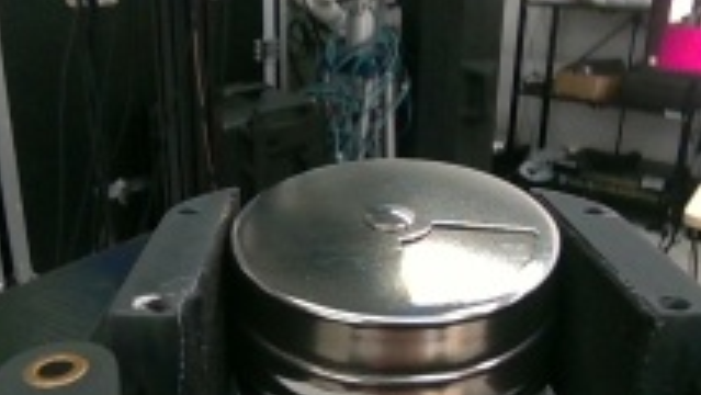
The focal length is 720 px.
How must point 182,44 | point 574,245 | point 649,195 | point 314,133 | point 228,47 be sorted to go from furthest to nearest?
1. point 649,195
2. point 228,47
3. point 314,133
4. point 182,44
5. point 574,245

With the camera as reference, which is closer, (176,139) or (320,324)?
(320,324)

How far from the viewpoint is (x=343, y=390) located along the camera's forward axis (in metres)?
0.076

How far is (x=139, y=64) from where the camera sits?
2048 millimetres

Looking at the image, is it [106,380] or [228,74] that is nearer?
[106,380]

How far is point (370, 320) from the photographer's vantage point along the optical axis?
7.4 cm

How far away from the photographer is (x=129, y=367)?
7.0 cm

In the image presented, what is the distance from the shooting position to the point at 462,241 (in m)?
0.088

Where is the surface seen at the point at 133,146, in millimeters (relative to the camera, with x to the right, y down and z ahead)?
(-644, -150, 2093)

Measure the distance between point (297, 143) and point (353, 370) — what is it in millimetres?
2039

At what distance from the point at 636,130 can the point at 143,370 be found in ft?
10.492

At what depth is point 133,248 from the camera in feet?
1.212

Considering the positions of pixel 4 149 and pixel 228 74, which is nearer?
pixel 4 149

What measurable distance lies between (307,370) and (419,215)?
0.089ft

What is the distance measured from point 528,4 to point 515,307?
9.985ft

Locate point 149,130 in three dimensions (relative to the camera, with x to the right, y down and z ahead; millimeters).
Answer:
(-601, -201, 2116)

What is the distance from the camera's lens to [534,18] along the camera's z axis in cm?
319.0

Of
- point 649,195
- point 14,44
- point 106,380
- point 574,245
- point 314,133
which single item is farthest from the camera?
point 649,195

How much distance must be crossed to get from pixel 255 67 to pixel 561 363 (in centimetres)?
245.0

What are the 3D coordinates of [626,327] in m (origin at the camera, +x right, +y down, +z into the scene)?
(0.029, 0.014, 0.076)

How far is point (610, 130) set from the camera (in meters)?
3.111

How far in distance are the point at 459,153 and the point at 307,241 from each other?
7.839ft

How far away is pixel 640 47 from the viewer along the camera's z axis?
2.980 metres
